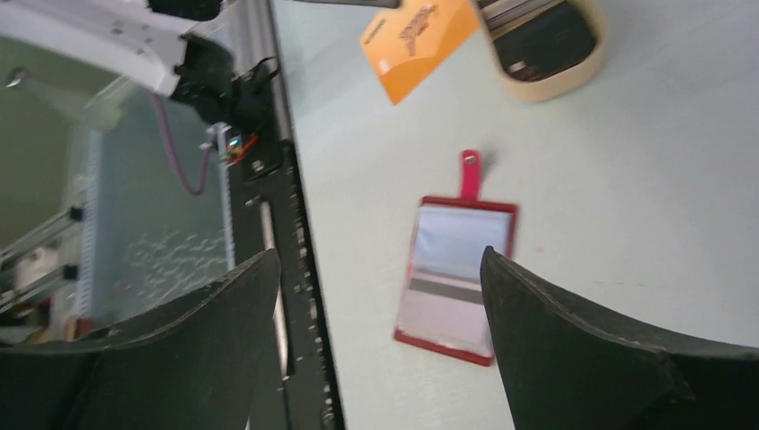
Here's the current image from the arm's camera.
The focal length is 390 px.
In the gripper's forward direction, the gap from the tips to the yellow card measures 14.8 centimeters.
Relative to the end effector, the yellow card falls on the right.
